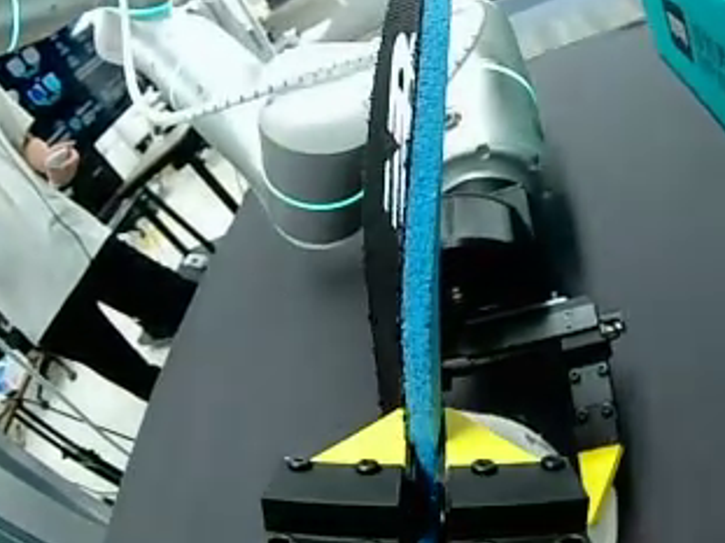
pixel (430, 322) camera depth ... 10 cm
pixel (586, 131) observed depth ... 43 cm
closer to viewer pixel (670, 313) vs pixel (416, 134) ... pixel (416, 134)
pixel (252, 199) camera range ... 80 cm
